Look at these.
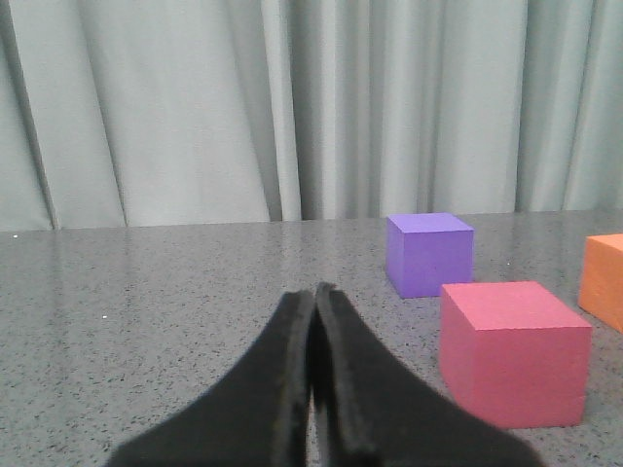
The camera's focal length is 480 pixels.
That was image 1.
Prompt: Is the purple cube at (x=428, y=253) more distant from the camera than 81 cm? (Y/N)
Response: N

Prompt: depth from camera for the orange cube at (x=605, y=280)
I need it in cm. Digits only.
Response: 36.2

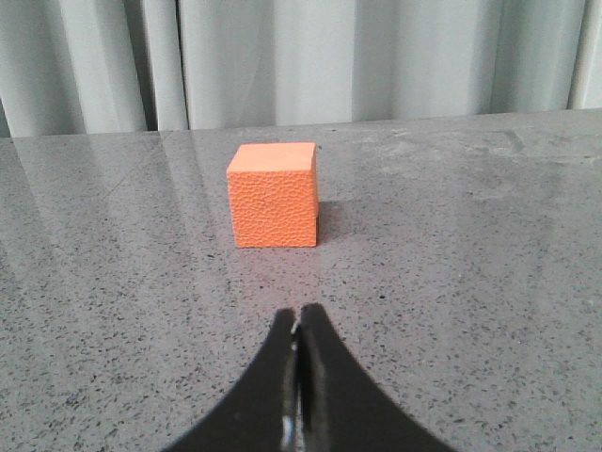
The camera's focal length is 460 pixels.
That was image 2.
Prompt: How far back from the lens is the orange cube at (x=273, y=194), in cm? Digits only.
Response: 31.9

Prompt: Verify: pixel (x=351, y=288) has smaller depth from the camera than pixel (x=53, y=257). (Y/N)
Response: Y

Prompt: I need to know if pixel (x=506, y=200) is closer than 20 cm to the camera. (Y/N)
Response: N

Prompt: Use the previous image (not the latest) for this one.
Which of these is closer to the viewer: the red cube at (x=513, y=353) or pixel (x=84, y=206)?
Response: red cube at (x=513, y=353)

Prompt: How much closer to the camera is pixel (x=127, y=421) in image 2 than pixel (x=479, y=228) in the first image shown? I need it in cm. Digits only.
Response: 41.5

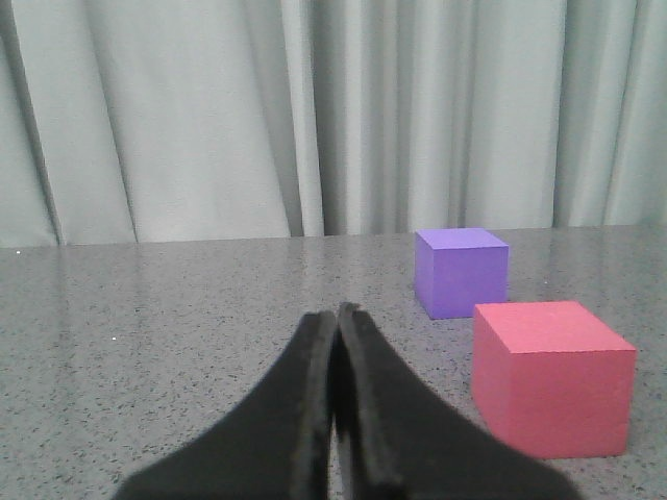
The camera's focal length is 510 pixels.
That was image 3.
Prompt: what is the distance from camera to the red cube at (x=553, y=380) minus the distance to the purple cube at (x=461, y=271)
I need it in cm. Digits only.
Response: -16.2

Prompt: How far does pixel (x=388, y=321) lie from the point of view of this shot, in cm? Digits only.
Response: 41.3

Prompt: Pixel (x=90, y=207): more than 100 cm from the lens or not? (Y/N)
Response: N

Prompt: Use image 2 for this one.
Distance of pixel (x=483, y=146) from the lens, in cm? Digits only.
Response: 52.5

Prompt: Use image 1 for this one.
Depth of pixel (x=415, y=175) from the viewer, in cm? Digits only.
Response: 68.7

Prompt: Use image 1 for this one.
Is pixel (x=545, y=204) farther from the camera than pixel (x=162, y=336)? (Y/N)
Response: Y

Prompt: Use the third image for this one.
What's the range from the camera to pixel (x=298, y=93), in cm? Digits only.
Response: 62.8

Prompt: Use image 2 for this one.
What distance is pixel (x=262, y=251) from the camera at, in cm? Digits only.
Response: 33.4

